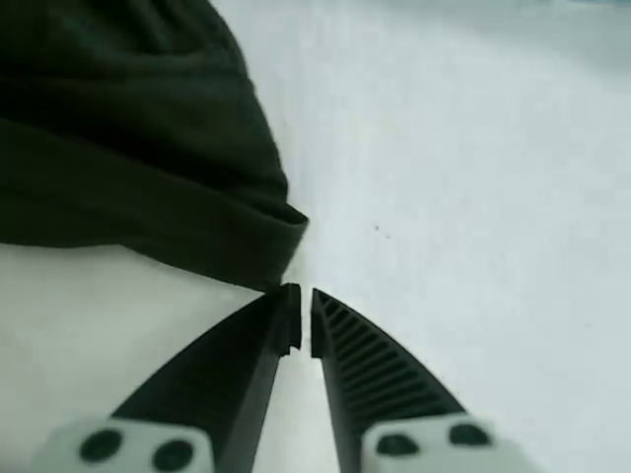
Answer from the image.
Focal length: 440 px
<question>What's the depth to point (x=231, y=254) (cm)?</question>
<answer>12.6 cm</answer>
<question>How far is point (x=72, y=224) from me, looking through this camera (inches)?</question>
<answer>4.7 in</answer>
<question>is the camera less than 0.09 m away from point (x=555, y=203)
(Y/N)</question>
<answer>N</answer>
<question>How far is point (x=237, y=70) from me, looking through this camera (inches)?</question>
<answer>4.4 in</answer>
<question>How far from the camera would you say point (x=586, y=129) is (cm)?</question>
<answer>13.1 cm</answer>
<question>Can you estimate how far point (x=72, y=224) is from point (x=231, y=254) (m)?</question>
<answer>0.042 m</answer>
